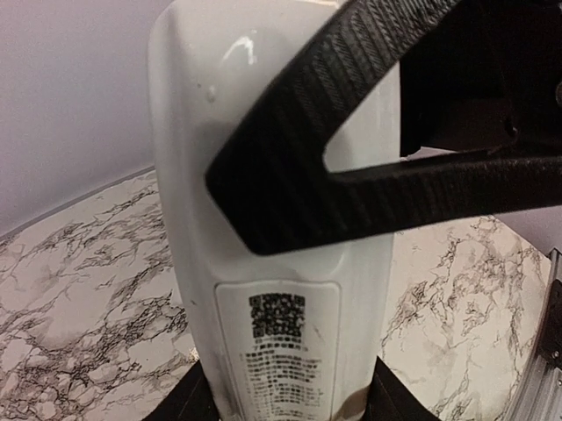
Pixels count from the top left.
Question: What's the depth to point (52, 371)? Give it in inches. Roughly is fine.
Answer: Maybe 10 in.

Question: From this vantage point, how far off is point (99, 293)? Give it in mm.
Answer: 337 mm.

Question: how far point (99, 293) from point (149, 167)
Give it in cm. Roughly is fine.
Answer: Estimated: 30 cm.

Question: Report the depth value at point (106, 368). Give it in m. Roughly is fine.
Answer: 0.27 m, roughly.

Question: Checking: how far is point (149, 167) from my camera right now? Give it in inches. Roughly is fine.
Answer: 22 in or so.

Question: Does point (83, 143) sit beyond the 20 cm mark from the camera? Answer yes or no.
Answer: yes

